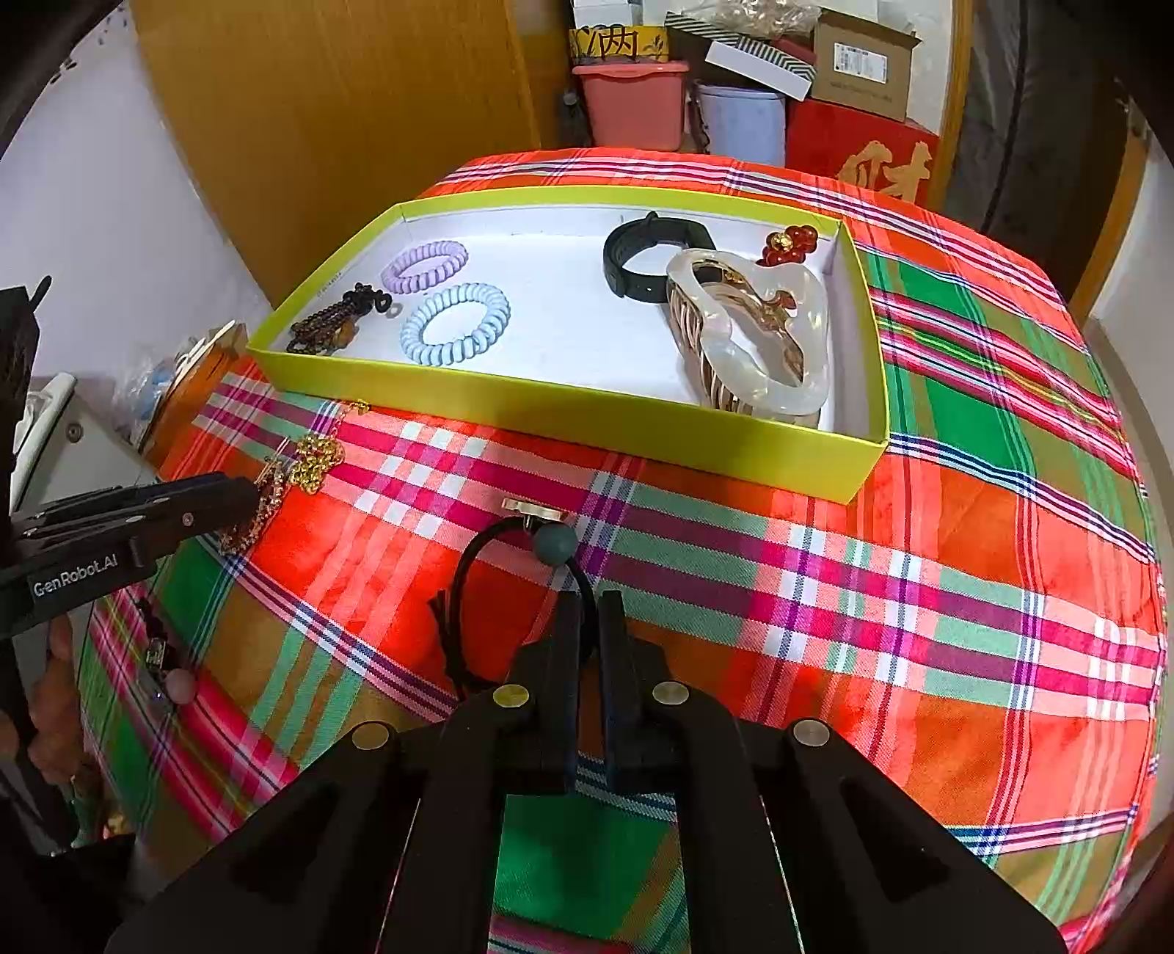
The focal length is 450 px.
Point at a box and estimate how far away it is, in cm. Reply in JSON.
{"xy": [585, 365], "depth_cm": 17.4}
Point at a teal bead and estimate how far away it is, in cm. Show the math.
Location: (556, 541)
Endpoints: (532, 544), (577, 544)
Size in pixels = 577 - 532 = 45 px
Real size ≈ 1.3 cm
Depth = focal length · real size / size in pixels = 450 · 1.3 / 45 = 13.0 cm
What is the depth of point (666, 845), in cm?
9.0
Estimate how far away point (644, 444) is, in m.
0.142
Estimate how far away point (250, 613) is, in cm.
13.9
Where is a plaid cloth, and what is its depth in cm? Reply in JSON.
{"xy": [935, 607], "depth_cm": 10.9}
